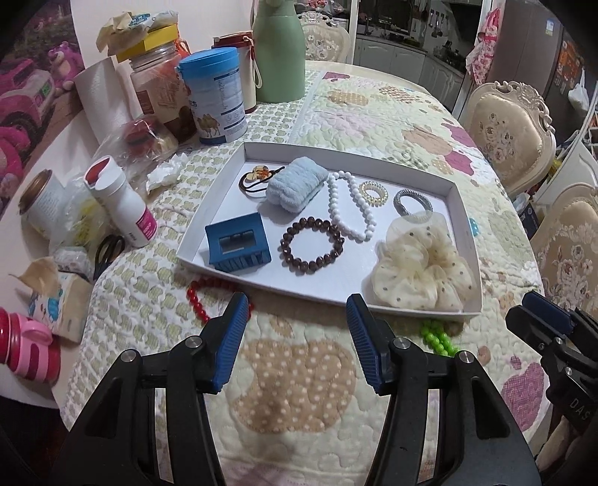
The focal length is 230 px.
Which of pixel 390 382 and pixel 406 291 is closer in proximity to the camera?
pixel 390 382

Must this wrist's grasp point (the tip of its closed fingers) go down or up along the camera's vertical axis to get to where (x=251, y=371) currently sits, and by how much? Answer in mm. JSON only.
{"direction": "down", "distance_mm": 86}

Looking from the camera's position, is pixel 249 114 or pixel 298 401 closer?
pixel 298 401

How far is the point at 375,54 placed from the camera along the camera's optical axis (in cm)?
219.7

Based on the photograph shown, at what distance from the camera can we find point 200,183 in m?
0.325

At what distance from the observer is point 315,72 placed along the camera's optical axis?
0.635 metres

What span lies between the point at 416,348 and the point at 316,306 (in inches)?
6.33

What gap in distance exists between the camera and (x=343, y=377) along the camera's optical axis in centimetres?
19.0

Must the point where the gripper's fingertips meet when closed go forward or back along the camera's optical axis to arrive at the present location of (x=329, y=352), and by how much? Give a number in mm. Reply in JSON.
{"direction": "forward", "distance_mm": 73}

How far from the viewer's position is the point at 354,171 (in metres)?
0.328

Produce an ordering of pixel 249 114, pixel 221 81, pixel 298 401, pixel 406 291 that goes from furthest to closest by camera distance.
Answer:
pixel 249 114, pixel 221 81, pixel 406 291, pixel 298 401

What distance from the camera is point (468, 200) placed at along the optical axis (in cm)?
31.6

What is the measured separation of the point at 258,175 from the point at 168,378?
0.300 meters

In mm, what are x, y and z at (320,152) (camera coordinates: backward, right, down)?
(-319, 37, -136)

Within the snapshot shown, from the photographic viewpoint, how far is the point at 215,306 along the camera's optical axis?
22.8 cm

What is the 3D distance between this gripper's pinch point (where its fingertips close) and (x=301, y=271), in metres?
0.117

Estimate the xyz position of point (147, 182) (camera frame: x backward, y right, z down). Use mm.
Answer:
(-297, -231, -99)

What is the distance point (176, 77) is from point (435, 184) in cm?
48.5

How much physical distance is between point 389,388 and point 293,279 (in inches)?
7.21

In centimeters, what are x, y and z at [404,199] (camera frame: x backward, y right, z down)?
(-30.4, 15.8, -6.7)

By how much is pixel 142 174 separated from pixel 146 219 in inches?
5.14

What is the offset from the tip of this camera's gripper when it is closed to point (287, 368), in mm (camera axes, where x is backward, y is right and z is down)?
(-65, -8, 81)

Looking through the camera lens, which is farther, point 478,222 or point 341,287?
point 478,222

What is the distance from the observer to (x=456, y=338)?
0.201 metres

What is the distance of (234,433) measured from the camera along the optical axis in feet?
0.521

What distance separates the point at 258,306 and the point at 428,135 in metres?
0.503

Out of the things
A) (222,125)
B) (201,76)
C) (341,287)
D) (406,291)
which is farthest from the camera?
(222,125)
